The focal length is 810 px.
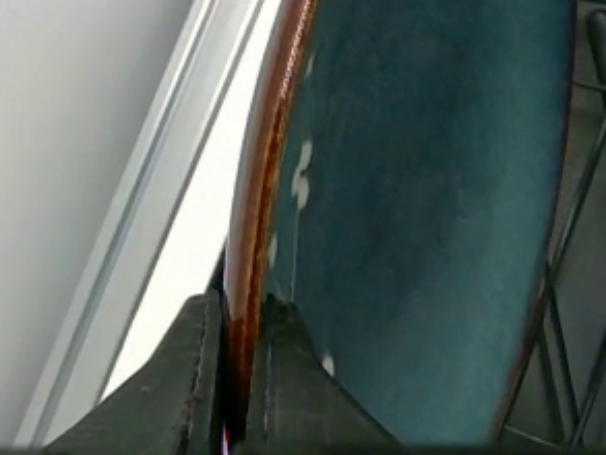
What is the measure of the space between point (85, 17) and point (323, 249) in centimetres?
30.7

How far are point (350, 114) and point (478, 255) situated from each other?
0.080m

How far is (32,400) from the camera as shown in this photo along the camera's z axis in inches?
18.50

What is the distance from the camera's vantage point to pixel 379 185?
0.183 metres

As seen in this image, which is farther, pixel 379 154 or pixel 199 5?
pixel 199 5

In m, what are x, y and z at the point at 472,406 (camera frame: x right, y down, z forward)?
(0.050, 0.052, 0.238)

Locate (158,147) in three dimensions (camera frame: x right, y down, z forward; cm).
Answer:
(-8.4, -4.6, 46.7)

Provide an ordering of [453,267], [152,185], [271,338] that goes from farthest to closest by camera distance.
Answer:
1. [152,185]
2. [453,267]
3. [271,338]

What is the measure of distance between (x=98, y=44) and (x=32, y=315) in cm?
15.7

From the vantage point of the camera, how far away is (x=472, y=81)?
0.210 m

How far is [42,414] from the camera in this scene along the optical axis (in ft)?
1.519

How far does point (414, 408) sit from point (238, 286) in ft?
0.330

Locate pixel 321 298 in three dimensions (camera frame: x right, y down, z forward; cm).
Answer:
(0.4, 1.5, 17.0)

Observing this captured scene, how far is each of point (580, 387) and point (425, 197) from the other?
0.523 feet

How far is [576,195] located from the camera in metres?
0.331

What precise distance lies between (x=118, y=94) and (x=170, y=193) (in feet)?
0.217

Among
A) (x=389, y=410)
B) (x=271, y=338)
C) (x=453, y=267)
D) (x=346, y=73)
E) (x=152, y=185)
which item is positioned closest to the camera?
(x=271, y=338)

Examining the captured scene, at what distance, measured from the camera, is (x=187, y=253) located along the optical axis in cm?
42.5

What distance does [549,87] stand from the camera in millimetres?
241

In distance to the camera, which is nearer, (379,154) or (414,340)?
(379,154)

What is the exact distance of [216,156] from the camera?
42.9 centimetres

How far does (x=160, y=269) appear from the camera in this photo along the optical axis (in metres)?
0.430
